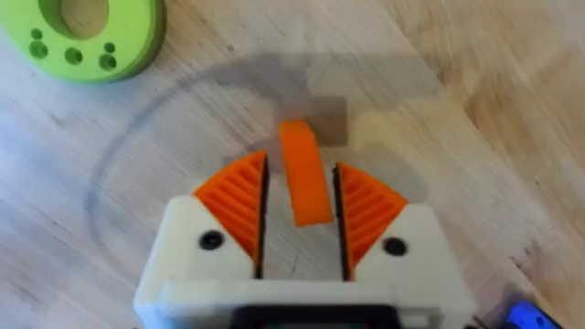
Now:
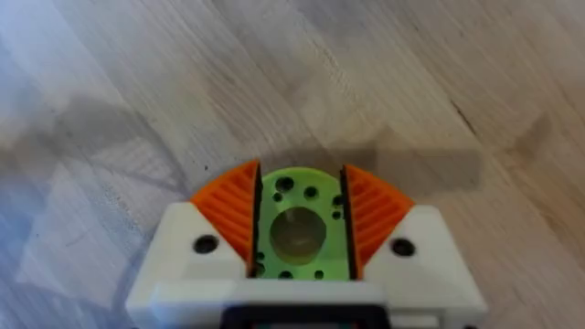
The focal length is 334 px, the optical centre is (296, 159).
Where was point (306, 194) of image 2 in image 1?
out of view
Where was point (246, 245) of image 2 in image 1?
on the gripper
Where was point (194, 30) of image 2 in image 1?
out of view
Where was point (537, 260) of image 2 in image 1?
[351, 19]
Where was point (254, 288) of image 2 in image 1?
on the gripper
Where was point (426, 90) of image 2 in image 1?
out of view
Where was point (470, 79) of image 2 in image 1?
out of view
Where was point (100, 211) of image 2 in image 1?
out of view
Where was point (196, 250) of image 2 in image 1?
on the gripper
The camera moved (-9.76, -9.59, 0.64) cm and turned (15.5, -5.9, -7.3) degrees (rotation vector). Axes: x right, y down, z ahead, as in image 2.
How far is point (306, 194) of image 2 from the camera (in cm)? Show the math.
In image 1: out of view, so can't triangulate
Estimated depth ≈ 21.1 cm
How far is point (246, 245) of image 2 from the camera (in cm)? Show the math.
In image 1: it moves with the camera, so can't triangulate
Estimated depth ≈ 14.3 cm
